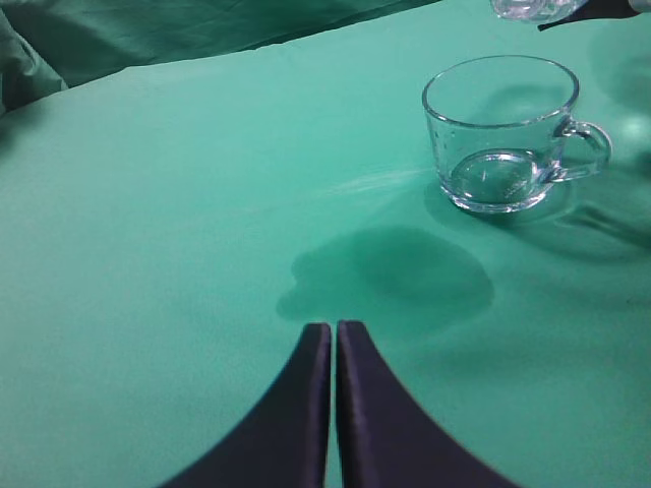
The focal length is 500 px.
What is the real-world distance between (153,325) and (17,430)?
0.09 metres

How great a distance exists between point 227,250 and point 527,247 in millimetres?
200

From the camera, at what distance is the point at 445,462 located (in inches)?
2.61

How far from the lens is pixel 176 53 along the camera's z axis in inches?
26.58

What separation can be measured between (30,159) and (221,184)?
0.23 metres

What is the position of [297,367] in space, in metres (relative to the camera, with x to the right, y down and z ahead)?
(-0.005, 0.026, 0.093)

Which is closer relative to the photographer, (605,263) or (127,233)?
(605,263)

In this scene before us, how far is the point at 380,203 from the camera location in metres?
0.36

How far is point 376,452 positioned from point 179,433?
221 mm

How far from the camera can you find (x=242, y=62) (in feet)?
1.94

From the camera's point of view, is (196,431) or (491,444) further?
(196,431)

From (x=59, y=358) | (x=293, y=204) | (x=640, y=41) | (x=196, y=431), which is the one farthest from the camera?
(x=640, y=41)

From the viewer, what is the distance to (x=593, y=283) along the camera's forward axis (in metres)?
0.28

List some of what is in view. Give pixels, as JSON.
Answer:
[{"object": "glass", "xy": [504, 132]}]

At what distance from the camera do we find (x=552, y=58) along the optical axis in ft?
1.51

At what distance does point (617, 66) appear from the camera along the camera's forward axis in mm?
432

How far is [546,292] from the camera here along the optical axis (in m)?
0.28

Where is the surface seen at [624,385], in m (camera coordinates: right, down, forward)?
(0.138, 0.073, 0.233)
